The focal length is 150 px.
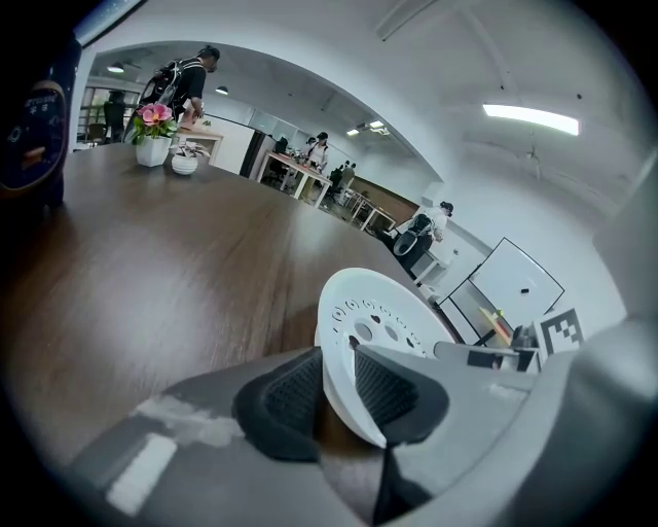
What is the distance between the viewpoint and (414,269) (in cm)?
319.5

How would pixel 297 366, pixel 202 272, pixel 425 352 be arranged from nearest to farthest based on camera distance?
pixel 297 366 < pixel 202 272 < pixel 425 352

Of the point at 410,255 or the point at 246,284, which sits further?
the point at 410,255

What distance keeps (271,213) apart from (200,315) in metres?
0.260

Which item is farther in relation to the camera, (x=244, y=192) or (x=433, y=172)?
(x=433, y=172)

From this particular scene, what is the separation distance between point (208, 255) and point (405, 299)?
24.7 centimetres

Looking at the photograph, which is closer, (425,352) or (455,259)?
(425,352)

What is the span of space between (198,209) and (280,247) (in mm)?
150

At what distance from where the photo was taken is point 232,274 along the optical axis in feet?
0.490

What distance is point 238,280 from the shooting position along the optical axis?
0.485 feet

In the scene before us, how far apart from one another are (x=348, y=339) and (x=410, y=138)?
10.989ft

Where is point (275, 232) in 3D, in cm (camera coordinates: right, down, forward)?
(-10.5, -6.6, 25.9)

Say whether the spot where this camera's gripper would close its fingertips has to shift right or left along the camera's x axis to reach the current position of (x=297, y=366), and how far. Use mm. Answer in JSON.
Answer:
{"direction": "left", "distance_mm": 28}

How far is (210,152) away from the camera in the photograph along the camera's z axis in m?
1.580

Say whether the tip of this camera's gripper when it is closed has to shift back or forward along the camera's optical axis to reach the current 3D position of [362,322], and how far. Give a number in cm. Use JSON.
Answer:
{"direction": "forward", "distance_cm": 4.8}

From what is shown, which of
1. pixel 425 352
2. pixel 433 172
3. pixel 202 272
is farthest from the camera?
pixel 433 172

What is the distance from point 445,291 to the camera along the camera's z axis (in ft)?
8.009

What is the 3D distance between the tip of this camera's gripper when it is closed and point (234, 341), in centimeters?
8.7

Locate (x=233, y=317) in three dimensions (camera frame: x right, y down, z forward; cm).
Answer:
(-8.7, 4.2, 11.8)

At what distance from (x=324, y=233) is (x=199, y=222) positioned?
0.260 meters

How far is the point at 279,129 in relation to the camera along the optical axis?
4.206 m

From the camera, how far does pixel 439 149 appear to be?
2241mm

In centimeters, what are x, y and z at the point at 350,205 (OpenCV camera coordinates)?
(58.5, -243.1, 561.2)

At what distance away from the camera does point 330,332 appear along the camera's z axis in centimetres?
10.5

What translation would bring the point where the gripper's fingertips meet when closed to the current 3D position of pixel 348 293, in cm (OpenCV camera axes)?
(0.6, -2.8, 5.3)

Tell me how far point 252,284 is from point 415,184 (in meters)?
4.589

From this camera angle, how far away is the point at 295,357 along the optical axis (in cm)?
8.4
